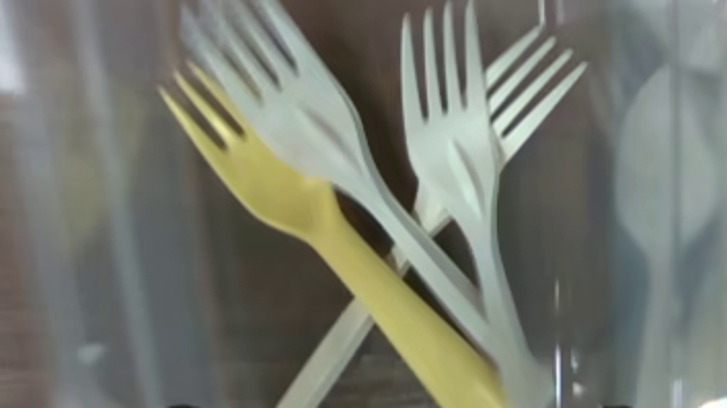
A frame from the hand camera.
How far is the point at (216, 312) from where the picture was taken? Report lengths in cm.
21.5
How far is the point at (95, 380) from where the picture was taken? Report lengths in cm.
21.5
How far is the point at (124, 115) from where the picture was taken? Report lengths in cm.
20.1
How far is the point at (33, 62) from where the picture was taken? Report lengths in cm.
19.6
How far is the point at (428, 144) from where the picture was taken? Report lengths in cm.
20.9
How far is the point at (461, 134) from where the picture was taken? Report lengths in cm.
21.0
